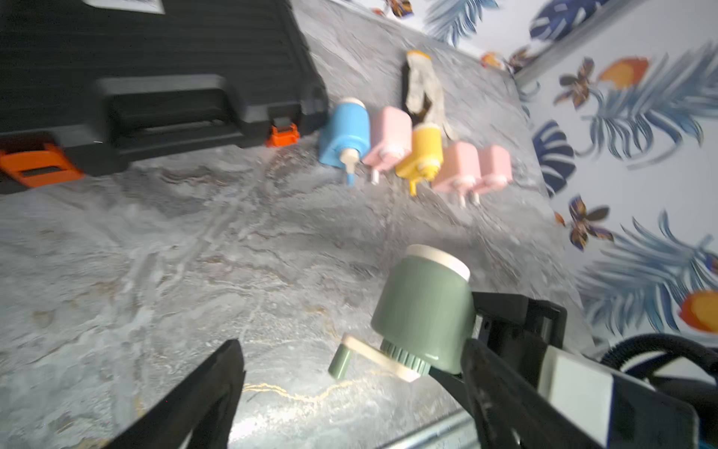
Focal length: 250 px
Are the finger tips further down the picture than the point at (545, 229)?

yes

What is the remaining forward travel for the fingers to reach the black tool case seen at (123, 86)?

roughly 198 mm

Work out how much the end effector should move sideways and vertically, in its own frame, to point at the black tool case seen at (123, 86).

216 mm left, 80 mm up

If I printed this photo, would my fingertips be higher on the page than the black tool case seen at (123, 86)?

no

